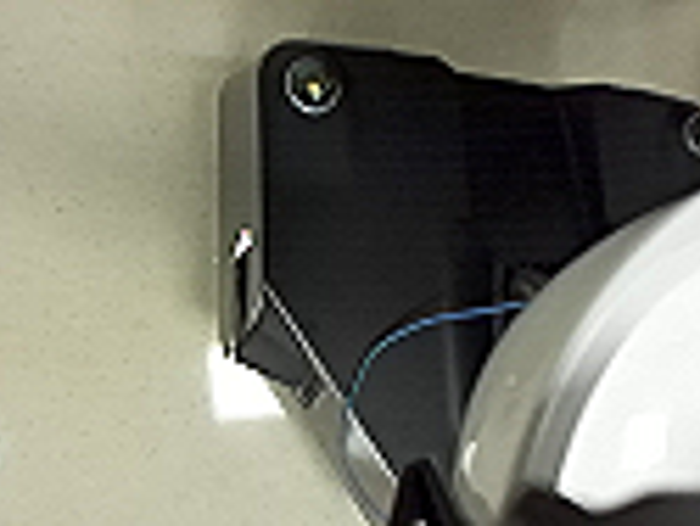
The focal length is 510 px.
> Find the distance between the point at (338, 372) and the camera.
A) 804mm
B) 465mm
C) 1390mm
B) 465mm
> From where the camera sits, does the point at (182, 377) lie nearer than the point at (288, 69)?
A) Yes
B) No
B) No
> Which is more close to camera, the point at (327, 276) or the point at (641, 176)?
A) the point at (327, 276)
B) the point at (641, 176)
A) the point at (327, 276)
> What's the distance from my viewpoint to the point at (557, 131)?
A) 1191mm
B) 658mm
B) 658mm
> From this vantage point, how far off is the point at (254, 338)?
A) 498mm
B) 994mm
A) 498mm
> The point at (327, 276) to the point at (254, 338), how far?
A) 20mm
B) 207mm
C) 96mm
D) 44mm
C) 96mm
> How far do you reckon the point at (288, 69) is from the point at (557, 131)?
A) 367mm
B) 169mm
A) 367mm
